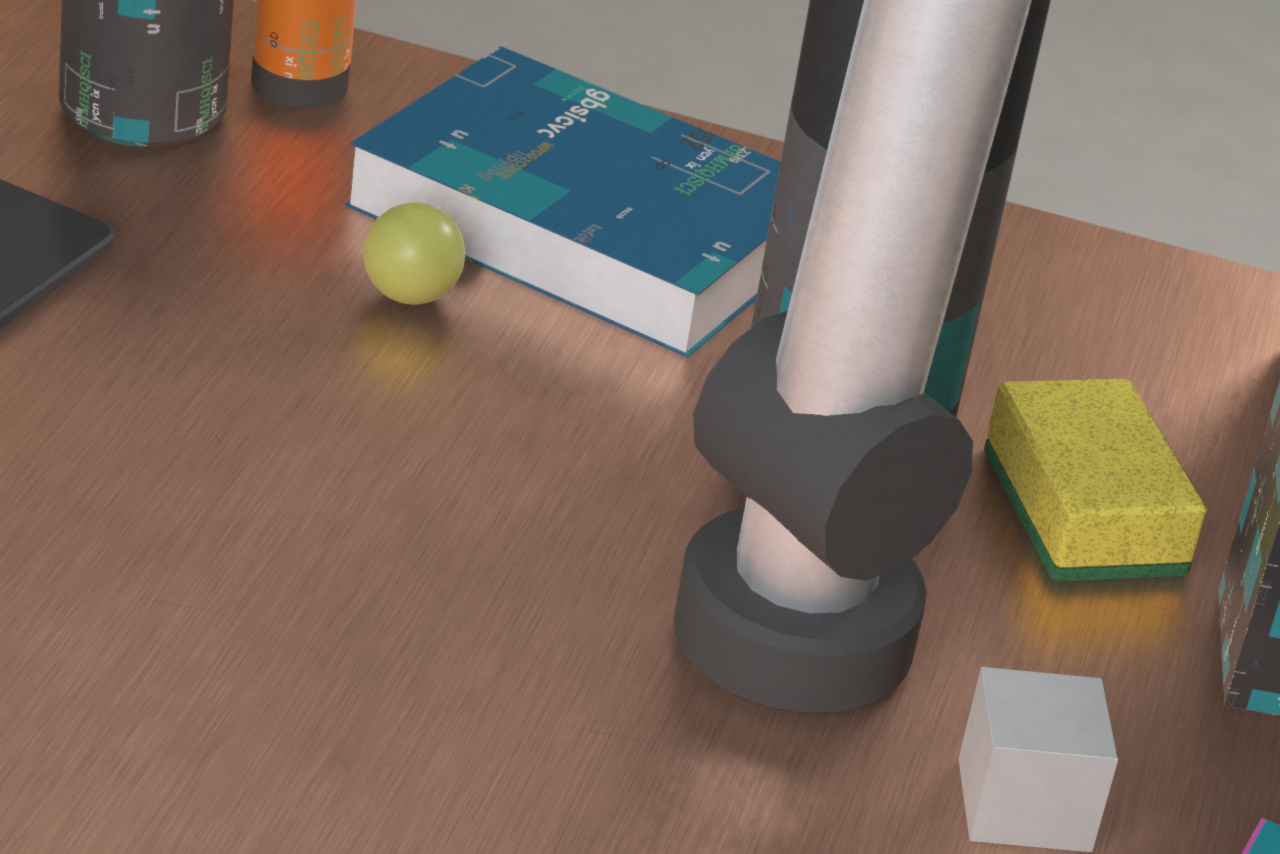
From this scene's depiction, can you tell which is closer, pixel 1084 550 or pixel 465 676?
pixel 465 676

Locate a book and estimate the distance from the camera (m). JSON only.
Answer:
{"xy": [581, 195], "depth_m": 1.407}

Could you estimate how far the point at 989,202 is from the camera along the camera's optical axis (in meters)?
1.232

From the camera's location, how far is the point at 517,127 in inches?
57.01

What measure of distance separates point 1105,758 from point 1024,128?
1.782 m

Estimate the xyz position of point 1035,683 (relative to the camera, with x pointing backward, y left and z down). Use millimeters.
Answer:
(-1152, -140, 91)

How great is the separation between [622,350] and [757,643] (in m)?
0.233

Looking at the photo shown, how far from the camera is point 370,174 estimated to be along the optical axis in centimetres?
142.3

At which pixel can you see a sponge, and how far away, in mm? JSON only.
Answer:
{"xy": [1094, 480], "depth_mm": 1276}

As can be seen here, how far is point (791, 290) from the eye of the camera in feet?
4.124

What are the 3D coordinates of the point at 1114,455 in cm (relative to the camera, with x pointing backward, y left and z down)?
(-129.3, -18.8, 1.1)

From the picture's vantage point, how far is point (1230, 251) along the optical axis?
272.8 centimetres

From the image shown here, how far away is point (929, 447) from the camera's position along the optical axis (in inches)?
45.02

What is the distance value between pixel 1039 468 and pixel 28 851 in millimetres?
433

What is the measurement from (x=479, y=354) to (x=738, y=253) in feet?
0.396

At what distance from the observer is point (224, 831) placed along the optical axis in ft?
3.608

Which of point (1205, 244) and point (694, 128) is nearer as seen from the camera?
point (694, 128)

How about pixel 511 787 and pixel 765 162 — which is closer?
pixel 511 787

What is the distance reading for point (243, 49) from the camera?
1539 millimetres
